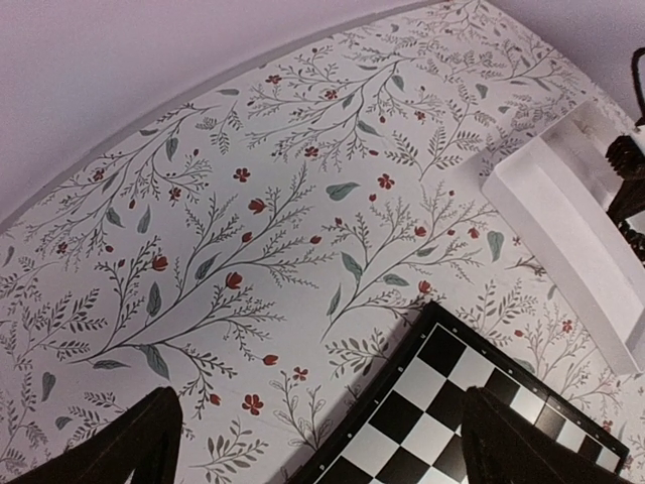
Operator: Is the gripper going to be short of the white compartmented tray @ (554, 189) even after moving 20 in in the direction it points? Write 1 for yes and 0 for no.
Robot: 0
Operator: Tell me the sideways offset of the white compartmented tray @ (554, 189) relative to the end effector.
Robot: 27.1 cm to the right
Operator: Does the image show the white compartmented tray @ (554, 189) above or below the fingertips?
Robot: above
